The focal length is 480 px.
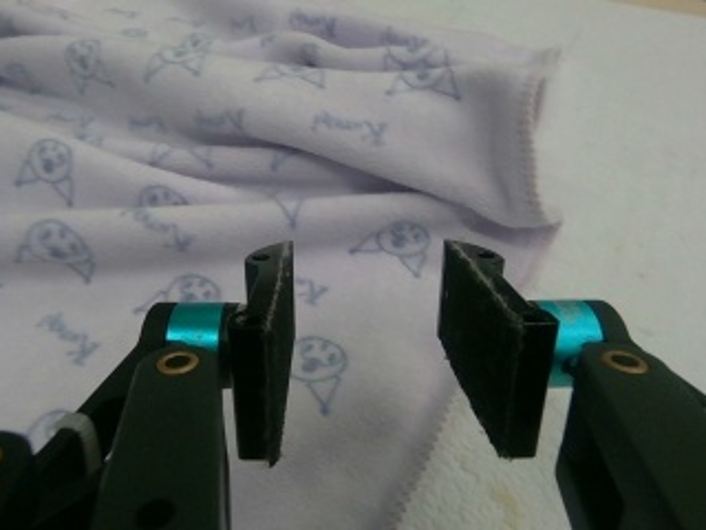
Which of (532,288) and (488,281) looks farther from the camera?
(532,288)

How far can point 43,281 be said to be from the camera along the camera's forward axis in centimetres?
17.4

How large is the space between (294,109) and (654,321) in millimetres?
147

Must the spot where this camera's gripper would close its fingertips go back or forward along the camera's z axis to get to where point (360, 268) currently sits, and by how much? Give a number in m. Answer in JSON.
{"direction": "forward", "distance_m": 0.065}

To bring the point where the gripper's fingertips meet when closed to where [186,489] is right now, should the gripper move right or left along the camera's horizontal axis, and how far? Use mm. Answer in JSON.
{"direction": "left", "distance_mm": 18}

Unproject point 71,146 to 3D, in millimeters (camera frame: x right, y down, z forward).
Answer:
(-118, -49, 192)

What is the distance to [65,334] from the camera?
16.0 cm

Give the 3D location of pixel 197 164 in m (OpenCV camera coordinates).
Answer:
(-0.066, -0.043, 0.200)

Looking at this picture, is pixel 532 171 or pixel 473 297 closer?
pixel 473 297

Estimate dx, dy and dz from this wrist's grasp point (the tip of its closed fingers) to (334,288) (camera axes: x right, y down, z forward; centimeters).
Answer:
(-0.8, 0.2, 5.9)

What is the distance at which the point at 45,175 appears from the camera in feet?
0.625

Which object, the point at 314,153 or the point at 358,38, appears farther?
the point at 358,38

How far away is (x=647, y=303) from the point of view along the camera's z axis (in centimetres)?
16.8

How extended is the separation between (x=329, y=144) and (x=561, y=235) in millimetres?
94

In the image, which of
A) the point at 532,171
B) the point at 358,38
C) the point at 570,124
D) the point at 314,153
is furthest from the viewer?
the point at 358,38

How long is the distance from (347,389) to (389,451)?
0.022 metres

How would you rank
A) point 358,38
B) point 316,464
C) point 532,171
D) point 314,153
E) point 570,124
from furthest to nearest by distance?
point 358,38
point 570,124
point 314,153
point 532,171
point 316,464

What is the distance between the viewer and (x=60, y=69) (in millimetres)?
221

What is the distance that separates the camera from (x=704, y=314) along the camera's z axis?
0.543 ft

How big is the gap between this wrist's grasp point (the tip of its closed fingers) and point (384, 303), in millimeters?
56

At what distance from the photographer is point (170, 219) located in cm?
17.7

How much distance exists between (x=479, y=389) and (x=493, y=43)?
0.764ft

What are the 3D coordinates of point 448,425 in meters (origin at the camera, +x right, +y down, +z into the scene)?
(0.028, 0.047, 0.142)

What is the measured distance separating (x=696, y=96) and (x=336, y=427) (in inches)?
9.33

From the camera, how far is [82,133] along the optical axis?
0.711 ft

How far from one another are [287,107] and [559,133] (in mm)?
126

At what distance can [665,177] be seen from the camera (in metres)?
0.206
